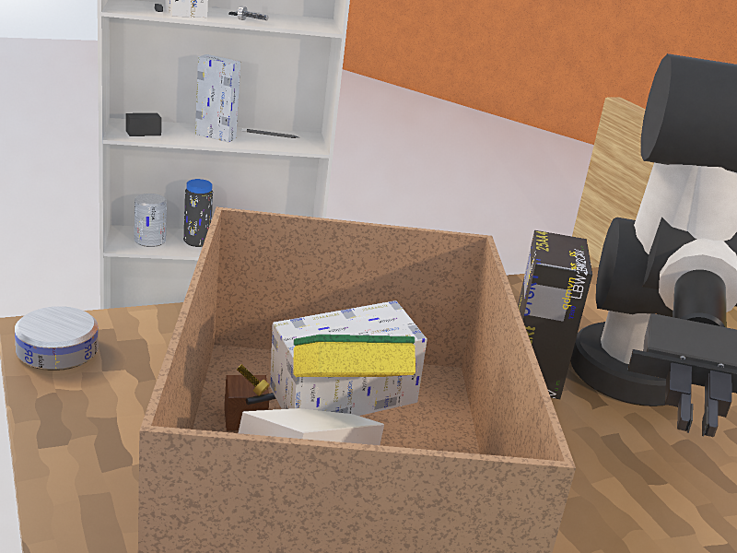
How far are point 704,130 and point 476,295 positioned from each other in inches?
11.54

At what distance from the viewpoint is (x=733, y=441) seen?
987 millimetres

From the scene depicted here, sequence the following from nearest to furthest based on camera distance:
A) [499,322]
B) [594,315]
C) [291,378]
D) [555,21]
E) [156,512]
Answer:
[156,512]
[291,378]
[499,322]
[594,315]
[555,21]

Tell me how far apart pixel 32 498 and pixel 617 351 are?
0.647 metres

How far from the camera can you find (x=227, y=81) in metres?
1.986

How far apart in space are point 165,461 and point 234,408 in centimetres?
26.3

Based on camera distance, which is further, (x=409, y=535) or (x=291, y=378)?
(x=291, y=378)

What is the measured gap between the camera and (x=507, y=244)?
3134 millimetres

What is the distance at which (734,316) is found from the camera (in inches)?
50.11

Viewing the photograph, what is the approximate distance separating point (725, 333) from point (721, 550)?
20.0 centimetres

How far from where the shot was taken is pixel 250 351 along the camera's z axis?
3.367ft

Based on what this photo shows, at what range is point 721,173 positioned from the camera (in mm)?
900

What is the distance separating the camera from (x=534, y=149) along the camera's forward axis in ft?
13.730

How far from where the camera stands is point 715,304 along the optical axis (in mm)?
882

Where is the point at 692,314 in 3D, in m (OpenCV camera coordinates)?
(0.313, 0.037, 0.871)

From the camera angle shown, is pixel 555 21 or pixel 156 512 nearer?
pixel 156 512

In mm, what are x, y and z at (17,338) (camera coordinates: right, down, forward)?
(-369, 65, 946)

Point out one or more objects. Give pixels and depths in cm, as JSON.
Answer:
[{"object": "bolt", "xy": [253, 381], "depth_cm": 86.9}, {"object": "can", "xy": [56, 338], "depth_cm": 94.2}]
